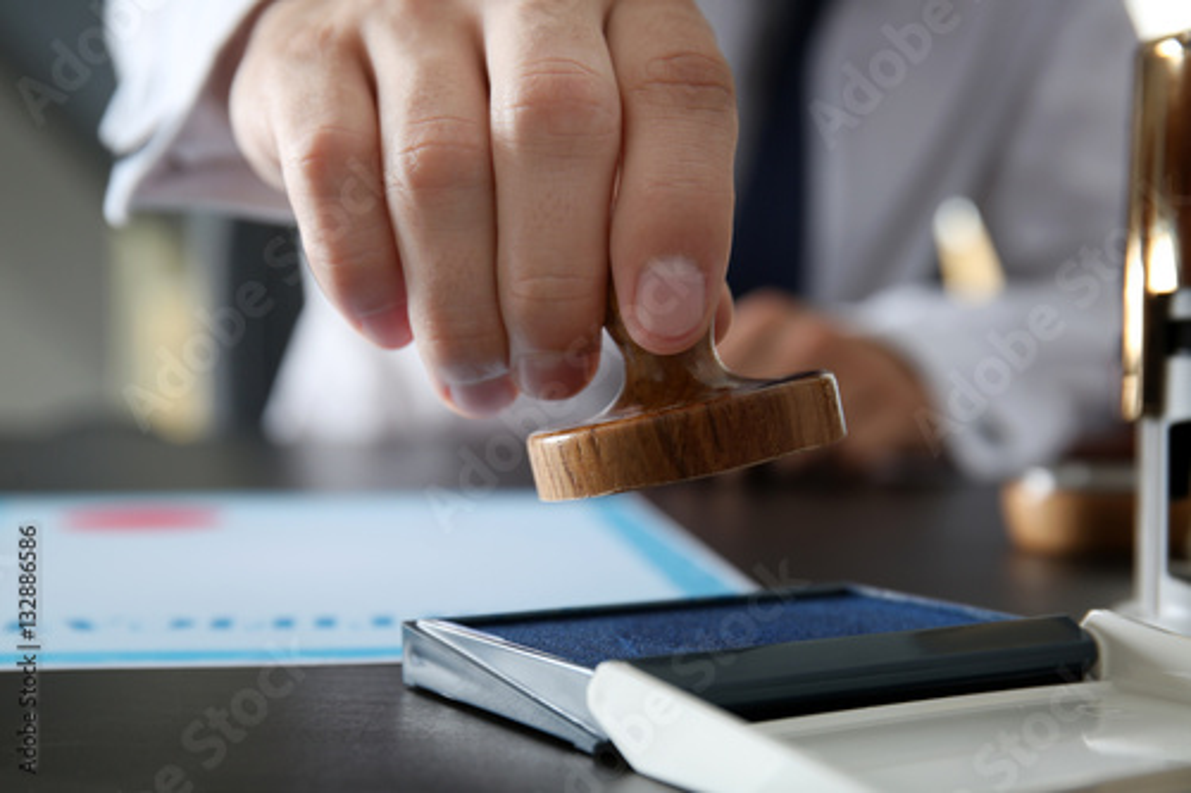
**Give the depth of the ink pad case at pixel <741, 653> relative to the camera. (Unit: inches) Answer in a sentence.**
The z-distance from the camera to the ink pad case at pixel <741, 653> is 11.1 in.

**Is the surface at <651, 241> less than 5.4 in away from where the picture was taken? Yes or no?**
No.

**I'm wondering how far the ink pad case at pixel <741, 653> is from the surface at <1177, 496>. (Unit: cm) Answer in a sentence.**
Measured point to point, the surface at <1177, 496> and the ink pad case at pixel <741, 653> are 12.5 cm apart.

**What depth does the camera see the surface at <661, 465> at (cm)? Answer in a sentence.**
The camera is separated from the surface at <661, 465> by 29.8 cm.

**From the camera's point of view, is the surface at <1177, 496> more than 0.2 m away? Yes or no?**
Yes.

